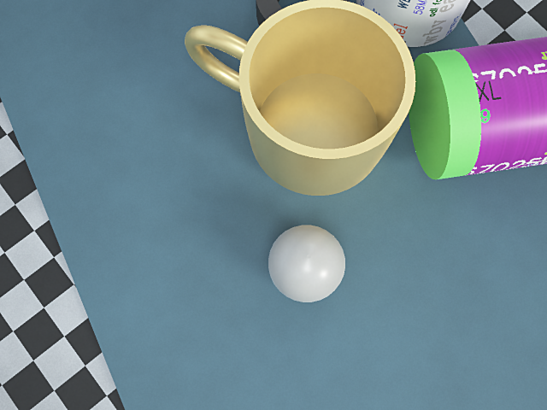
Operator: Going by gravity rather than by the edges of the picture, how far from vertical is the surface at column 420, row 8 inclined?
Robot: Approximately 0 deg.
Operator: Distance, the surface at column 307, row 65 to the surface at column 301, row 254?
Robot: Approximately 11.9 cm.
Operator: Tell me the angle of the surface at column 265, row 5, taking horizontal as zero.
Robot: Approximately 0 deg.
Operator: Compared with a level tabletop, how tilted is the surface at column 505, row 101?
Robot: Approximately 17 deg.
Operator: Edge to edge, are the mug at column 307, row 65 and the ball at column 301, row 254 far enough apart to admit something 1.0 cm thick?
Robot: Yes.
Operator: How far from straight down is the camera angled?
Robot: Approximately 15 deg.
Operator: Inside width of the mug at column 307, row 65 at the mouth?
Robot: Approximately 7.4 cm.
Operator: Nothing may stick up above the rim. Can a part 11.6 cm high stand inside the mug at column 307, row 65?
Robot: No.
